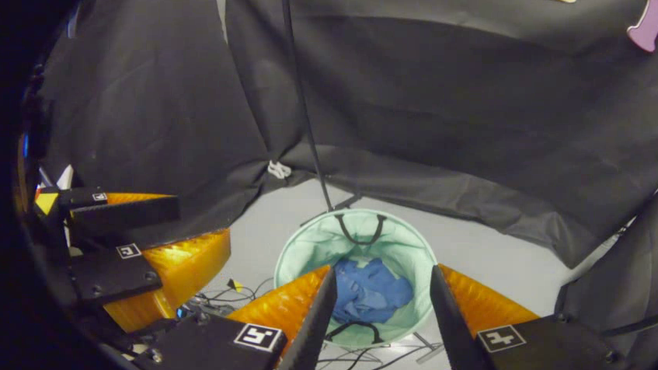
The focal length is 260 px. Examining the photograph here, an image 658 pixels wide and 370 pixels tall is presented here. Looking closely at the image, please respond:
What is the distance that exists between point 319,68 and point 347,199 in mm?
579

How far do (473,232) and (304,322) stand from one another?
996mm

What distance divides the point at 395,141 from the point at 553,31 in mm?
649

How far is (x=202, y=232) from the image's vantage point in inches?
45.10

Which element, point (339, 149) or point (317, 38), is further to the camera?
point (339, 149)

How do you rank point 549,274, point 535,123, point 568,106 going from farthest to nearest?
point 549,274, point 535,123, point 568,106

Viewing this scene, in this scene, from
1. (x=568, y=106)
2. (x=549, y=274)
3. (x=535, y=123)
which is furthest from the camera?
(x=549, y=274)

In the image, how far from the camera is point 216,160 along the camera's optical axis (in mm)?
1004

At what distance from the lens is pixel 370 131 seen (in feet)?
2.720

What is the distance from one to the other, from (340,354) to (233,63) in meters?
1.258

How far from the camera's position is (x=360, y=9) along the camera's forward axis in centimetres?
50.5

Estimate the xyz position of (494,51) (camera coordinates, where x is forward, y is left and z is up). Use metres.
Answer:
(0.423, -0.388, 0.379)

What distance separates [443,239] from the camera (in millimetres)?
888

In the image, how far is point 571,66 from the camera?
0.320m

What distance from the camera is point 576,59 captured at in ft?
0.959

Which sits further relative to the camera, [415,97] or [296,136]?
[296,136]

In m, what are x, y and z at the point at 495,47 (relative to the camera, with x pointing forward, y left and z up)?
(0.414, -0.386, 0.388)

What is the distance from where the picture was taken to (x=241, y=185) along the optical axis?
1133 mm

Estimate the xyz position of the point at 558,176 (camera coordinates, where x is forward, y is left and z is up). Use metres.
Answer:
(0.608, -0.821, 0.023)

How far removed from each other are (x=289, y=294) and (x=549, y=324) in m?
0.126

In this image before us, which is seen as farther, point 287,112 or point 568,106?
point 287,112

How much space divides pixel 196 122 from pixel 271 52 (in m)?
0.412

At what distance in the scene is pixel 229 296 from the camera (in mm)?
982
